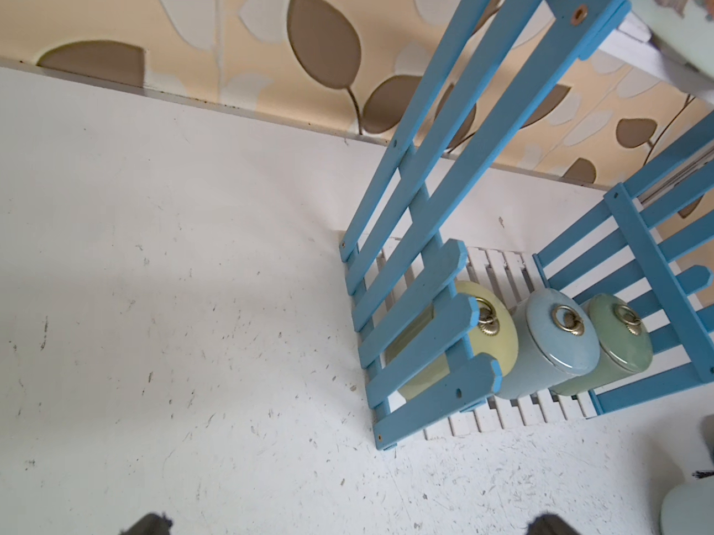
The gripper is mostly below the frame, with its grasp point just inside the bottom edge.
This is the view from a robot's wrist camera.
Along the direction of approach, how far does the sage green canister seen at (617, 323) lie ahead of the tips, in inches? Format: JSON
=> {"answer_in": 9.9}
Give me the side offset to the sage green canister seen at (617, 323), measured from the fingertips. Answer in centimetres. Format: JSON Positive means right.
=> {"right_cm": 25.2}
